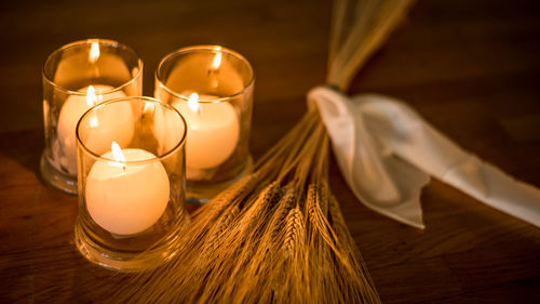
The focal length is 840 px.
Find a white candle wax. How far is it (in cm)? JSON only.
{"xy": [76, 114], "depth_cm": 61.0}
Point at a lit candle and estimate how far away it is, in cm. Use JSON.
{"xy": [126, 190], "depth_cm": 55.8}
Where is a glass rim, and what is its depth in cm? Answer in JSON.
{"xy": [131, 100], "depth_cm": 58.7}
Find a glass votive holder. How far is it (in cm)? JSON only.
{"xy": [131, 183], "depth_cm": 55.6}
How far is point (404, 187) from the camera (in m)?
0.69
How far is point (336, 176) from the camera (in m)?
0.69
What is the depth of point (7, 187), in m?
0.64
